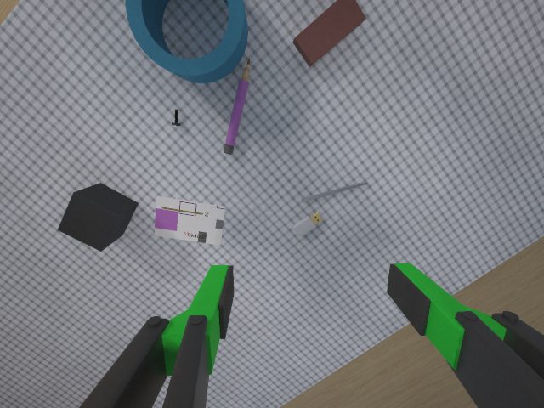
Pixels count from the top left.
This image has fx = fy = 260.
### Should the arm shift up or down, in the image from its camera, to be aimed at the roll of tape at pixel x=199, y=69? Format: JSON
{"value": "up"}

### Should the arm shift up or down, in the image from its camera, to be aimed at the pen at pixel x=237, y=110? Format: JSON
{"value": "up"}

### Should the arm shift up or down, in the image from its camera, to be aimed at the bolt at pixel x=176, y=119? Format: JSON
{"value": "up"}

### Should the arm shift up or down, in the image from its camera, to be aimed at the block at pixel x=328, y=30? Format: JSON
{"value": "up"}

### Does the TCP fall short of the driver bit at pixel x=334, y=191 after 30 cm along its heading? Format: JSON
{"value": false}

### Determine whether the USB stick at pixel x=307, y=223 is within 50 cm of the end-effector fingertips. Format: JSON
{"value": true}

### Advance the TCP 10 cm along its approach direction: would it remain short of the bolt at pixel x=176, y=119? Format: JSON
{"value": true}

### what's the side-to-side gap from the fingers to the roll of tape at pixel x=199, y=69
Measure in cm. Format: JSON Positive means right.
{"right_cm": -8.6}

